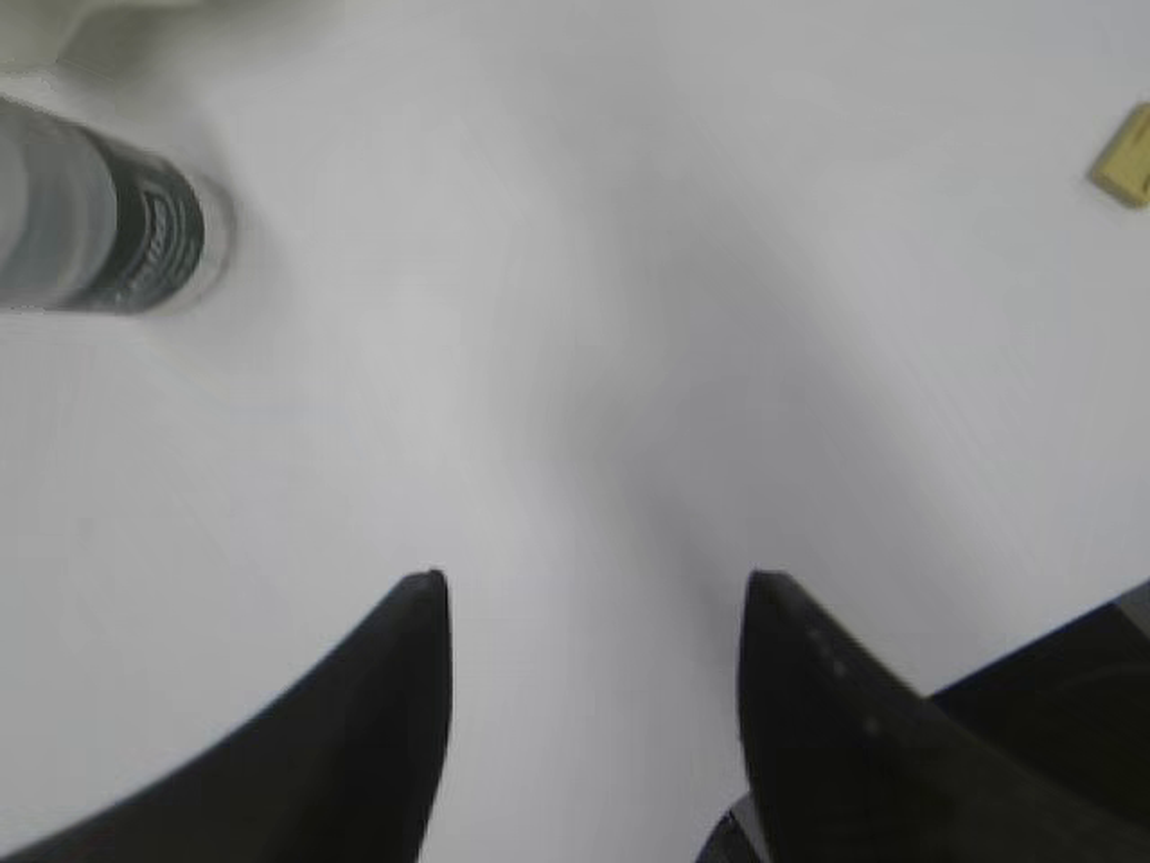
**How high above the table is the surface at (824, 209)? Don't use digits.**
zero centimetres

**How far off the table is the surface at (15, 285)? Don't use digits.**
nine centimetres

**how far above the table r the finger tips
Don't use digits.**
twenty centimetres

